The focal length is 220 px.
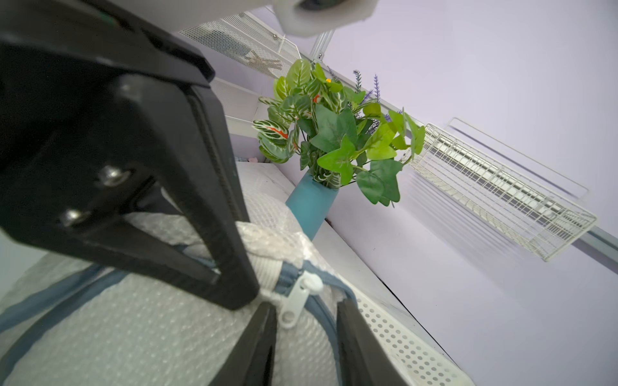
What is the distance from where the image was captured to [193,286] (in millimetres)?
82

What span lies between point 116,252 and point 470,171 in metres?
0.612

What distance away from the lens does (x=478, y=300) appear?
49.9cm

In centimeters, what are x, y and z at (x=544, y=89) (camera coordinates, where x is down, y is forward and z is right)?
(-18.1, 42.5, 47.2)

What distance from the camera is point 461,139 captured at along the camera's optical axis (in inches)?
20.05

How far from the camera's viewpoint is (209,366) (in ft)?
0.280

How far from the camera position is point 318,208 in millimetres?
411

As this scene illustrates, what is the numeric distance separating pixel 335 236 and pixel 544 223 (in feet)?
1.546

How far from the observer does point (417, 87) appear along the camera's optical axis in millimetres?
571

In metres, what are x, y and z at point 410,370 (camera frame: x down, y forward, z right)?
(0.335, 0.427, 0.208)

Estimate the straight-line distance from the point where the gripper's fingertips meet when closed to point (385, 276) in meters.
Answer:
0.614

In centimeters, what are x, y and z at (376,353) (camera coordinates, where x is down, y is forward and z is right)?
(4.6, 6.4, 2.1)

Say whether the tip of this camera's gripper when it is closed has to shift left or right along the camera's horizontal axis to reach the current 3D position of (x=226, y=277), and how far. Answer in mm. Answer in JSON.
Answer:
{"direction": "left", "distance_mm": 30}

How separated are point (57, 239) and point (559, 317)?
710 mm

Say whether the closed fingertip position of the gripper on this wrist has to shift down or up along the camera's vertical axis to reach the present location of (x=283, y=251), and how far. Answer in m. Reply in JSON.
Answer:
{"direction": "up", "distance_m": 0.025}

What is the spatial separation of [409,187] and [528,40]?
35.8 cm

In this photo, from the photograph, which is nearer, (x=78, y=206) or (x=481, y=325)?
(x=78, y=206)

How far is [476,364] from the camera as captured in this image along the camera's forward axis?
0.504 meters

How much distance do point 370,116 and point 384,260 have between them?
428 mm

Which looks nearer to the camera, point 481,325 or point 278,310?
point 278,310

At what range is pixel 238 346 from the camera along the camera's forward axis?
68 millimetres

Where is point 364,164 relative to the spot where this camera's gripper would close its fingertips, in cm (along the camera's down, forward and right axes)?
(-8.4, 23.1, 8.9)

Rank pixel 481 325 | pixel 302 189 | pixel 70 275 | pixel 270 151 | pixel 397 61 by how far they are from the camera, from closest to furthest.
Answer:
1. pixel 70 275
2. pixel 270 151
3. pixel 302 189
4. pixel 481 325
5. pixel 397 61

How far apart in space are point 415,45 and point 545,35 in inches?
9.71

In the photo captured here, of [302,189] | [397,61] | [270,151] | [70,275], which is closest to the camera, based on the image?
[70,275]

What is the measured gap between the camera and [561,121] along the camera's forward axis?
0.411m

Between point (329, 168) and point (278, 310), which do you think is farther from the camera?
point (329, 168)
